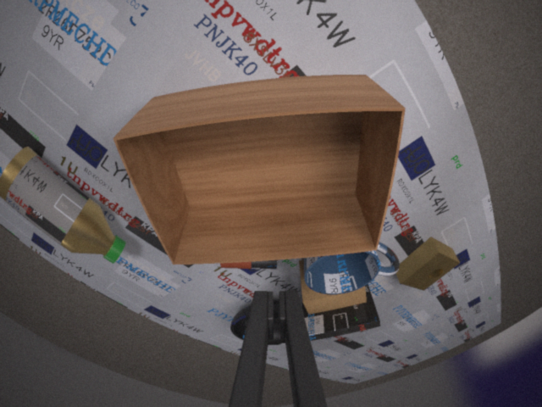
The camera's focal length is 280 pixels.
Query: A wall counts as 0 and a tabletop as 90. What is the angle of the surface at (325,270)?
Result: 5 deg
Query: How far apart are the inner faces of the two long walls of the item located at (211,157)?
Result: 116 mm
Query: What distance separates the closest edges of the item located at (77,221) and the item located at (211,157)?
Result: 82 mm
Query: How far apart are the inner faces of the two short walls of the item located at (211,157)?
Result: 166 mm
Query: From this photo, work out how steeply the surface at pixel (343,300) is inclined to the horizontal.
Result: 0 deg
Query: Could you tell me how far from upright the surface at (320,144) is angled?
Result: 90 deg
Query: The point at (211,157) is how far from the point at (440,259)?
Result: 296 mm
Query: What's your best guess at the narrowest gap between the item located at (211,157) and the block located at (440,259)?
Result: 138 mm
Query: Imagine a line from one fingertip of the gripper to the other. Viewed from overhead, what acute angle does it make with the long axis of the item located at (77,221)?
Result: 51 deg
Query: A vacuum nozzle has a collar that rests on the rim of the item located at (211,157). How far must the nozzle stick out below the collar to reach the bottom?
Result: 71 mm
